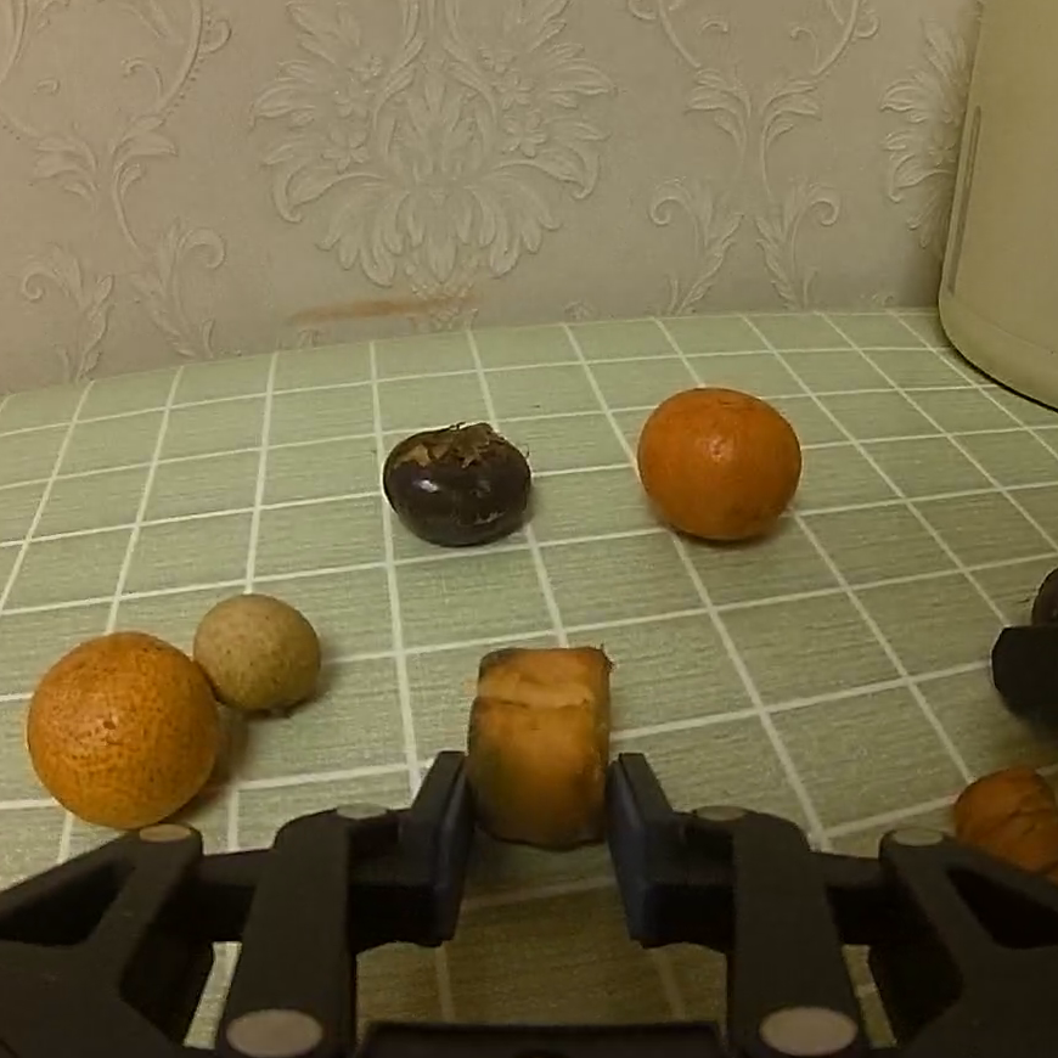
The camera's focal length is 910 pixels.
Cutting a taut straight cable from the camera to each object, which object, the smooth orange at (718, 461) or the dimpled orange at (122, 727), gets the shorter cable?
The dimpled orange
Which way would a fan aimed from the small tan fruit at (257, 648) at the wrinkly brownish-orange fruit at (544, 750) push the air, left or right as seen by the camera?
Right
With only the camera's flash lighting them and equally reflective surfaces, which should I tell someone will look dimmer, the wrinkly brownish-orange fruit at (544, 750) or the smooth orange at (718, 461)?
The smooth orange
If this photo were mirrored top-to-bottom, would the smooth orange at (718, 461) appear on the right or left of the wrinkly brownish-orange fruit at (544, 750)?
Right
